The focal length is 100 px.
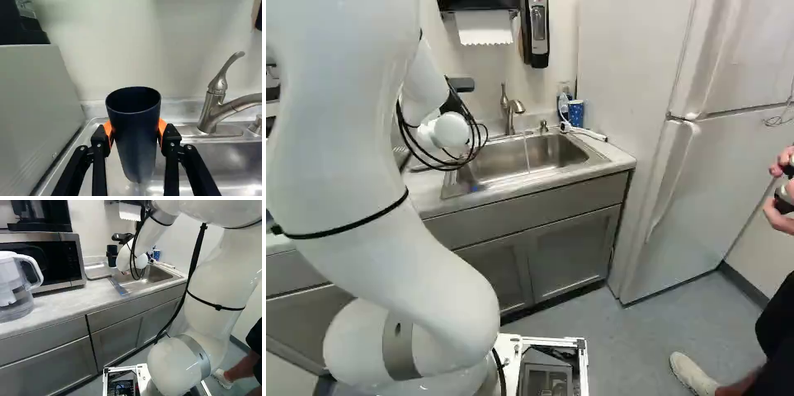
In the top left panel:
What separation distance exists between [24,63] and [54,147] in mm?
225

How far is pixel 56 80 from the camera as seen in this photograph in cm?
28.5

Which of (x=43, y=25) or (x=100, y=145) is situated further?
(x=43, y=25)

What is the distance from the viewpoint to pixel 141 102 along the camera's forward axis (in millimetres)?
166

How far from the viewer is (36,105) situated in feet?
0.750

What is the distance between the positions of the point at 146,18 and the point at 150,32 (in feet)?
0.133

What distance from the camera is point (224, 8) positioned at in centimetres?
28.0

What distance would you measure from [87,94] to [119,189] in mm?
371

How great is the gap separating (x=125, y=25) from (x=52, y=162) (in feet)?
1.539

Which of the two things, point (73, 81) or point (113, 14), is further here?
point (73, 81)

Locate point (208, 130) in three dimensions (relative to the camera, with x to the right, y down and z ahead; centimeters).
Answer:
(25.4, 9.7, 33.3)

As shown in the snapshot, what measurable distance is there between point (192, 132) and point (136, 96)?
307mm

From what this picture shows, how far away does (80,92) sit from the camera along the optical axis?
443 mm

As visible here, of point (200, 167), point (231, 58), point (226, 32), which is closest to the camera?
point (200, 167)

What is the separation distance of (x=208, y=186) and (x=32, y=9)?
19.79 inches

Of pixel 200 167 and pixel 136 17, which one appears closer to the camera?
pixel 200 167

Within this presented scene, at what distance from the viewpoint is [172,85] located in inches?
15.75

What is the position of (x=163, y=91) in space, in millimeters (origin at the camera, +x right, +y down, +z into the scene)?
(122, -44, 416)

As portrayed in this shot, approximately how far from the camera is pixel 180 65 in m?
0.364

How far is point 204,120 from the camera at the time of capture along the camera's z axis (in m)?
0.332

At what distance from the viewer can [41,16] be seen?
318 millimetres

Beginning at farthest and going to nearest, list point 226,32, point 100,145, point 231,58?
1. point 226,32
2. point 231,58
3. point 100,145

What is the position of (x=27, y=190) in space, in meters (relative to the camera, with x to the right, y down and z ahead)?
(-0.231, 0.190, 0.195)
